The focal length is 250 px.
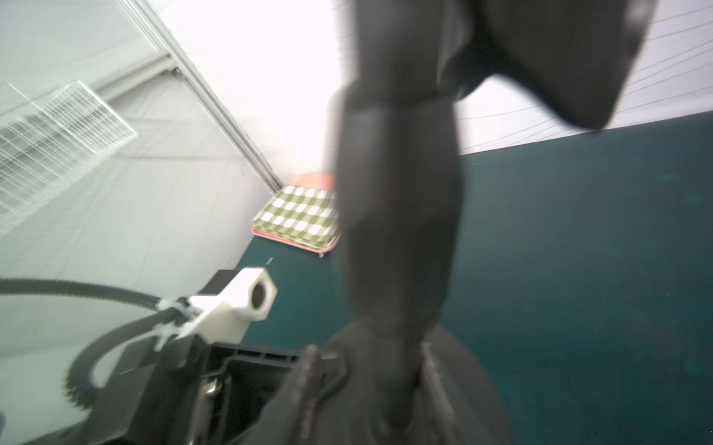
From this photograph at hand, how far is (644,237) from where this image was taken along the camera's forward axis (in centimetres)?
32.7

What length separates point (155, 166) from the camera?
0.535 m

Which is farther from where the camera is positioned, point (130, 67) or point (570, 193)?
point (130, 67)

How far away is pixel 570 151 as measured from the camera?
0.461 metres

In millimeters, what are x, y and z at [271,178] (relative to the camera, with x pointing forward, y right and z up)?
(781, -281, 119)

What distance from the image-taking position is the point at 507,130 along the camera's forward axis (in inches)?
20.01

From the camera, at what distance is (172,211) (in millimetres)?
557

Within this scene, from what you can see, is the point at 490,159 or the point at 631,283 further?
the point at 490,159

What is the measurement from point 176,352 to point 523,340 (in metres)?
0.352

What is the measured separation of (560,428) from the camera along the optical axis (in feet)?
0.813

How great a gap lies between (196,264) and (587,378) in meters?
0.715

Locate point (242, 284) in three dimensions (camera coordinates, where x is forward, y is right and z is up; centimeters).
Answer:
(20.5, -9.8, -5.0)

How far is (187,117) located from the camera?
23.50 inches

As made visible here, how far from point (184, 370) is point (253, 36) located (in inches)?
22.93

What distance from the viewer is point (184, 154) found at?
1.930ft

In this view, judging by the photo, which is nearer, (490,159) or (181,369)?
(181,369)

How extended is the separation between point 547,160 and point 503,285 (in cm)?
26.4
